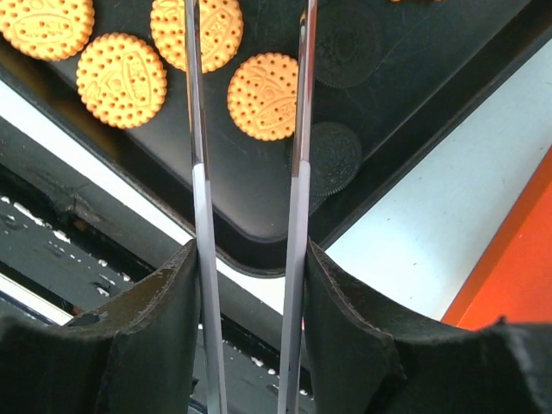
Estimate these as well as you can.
Out of the dark cookie at x=335, y=153 and the orange cookie at x=122, y=73, the one positioned closer to the gripper's fingertips is the dark cookie.
In the image, the dark cookie at x=335, y=153 is, relative to the tray at x=454, y=43, on the left.
Toward the dark cookie at x=335, y=153, the tray at x=454, y=43 must move in the image in this vertical direction: down.
